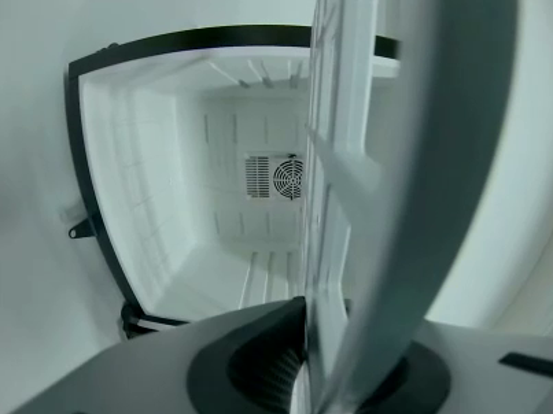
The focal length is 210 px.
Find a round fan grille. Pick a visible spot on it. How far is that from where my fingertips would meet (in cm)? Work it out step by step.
Where the fingertips would meet: at (322, 290), depth ≈ 11.0 cm
Round fan grille: at (287, 176), depth ≈ 41.8 cm
Ahead = object depth - fingertip depth = 41.8 - 11.0 = 30.8 cm
Right of the fingertips ≈ -5.0 cm
Down from the fingertips ≈ -9.2 cm
Distance = sqrt(ahead^2 + right^2 + down^2) = sqrt(30.8^2 + (-5.0)^2 + (-9.2)^2) = 32.5 cm
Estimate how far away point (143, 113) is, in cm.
25.6
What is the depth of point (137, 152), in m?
0.259
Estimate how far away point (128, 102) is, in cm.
22.0
